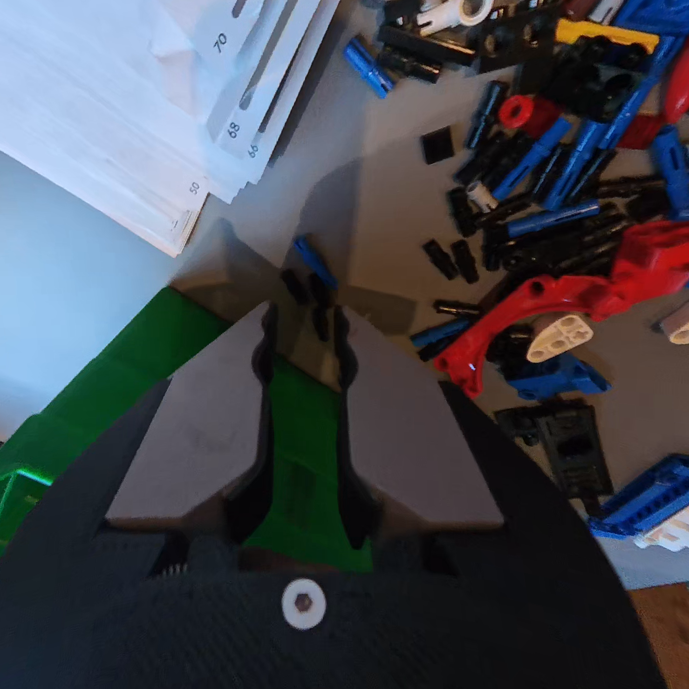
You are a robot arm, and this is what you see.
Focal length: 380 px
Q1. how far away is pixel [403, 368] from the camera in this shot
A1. 10.1 centimetres

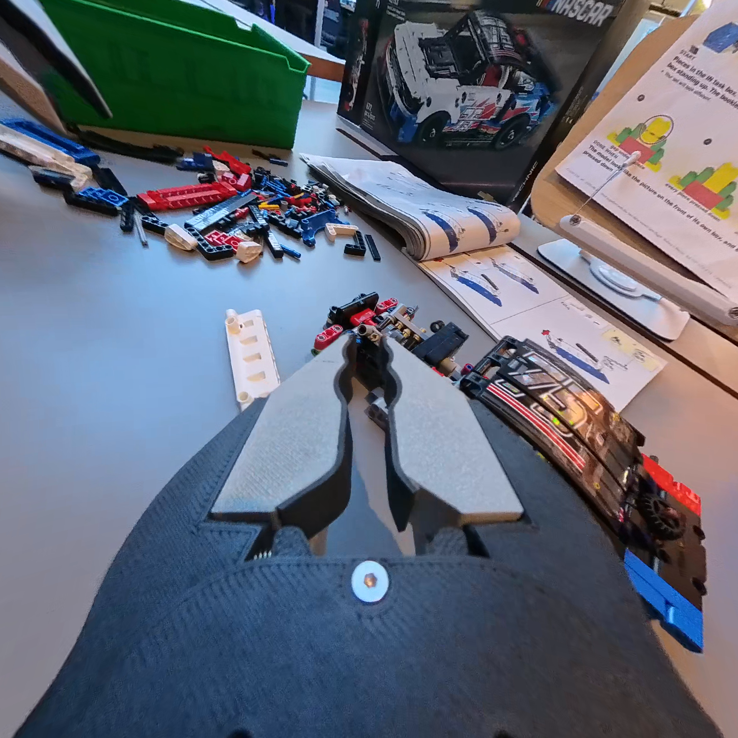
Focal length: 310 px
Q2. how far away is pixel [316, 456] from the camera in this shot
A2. 7.6 centimetres

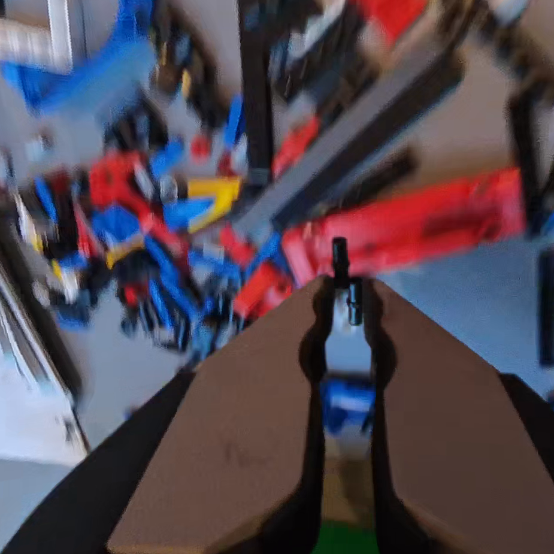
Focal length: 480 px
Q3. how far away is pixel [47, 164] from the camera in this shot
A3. 22.8 centimetres

